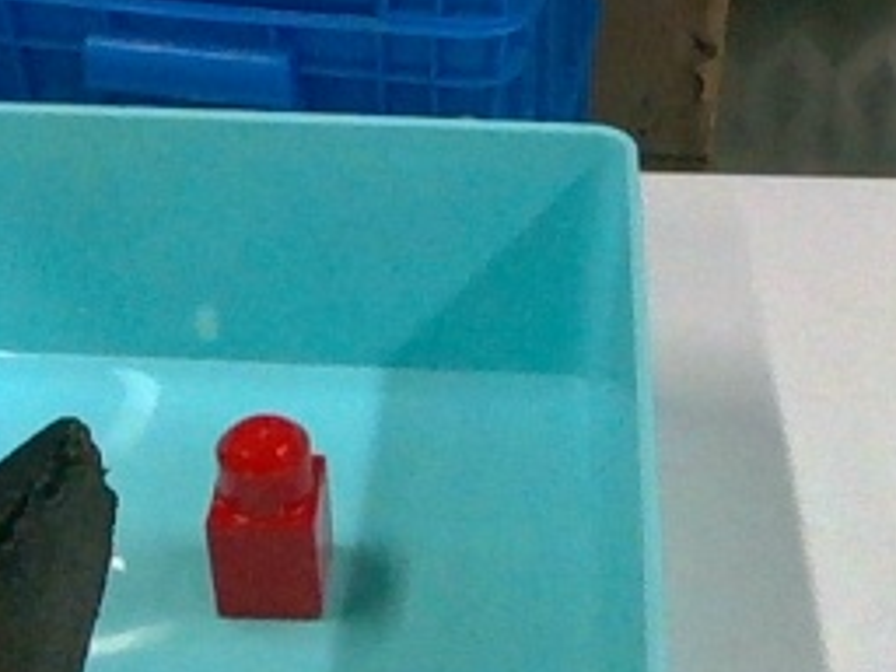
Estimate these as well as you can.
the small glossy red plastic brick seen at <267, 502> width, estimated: 0.03 m.
